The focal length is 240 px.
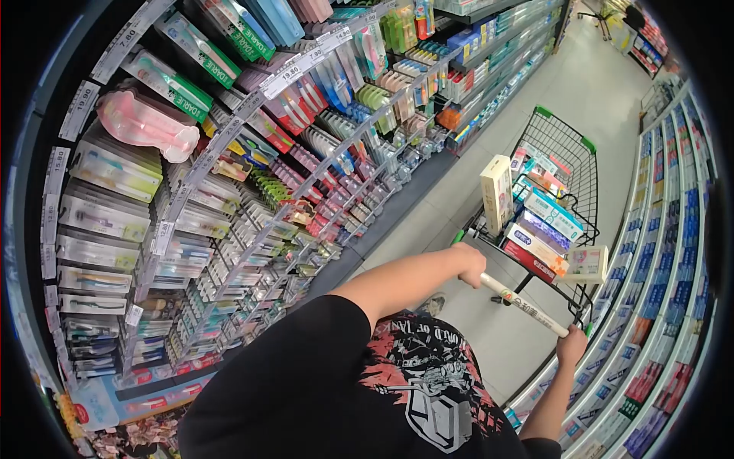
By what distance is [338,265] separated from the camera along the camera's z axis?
1276 mm

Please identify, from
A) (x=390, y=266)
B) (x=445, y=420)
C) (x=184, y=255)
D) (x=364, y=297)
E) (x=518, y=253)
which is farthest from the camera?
(x=518, y=253)

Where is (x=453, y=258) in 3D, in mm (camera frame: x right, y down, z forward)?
(176, 41, 449)

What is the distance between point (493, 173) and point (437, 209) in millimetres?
869

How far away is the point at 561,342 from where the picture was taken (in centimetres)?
40.3

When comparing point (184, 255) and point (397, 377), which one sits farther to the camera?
point (184, 255)

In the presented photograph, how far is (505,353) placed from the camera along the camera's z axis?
44.89 inches

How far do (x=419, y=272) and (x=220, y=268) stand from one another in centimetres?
68.1

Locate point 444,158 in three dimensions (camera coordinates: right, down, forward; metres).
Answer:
(0.483, -0.491, 1.329)

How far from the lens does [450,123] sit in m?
1.072

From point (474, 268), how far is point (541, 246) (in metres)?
0.258

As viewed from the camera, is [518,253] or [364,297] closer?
[364,297]

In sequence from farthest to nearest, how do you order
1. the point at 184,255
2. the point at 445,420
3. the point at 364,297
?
the point at 184,255, the point at 364,297, the point at 445,420

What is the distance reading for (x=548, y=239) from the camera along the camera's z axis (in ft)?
1.756

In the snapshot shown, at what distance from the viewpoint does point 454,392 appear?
0.243 metres

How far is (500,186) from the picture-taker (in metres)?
0.562

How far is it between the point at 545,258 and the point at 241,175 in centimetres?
90.6

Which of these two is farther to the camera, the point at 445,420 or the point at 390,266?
the point at 390,266

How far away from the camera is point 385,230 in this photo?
1387mm

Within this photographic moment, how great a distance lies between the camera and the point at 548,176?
0.816 meters

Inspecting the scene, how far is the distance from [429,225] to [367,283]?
1104 mm

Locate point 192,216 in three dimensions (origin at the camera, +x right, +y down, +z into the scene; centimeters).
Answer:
(-43.7, -5.5, 47.4)

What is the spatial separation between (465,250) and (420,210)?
0.945 m
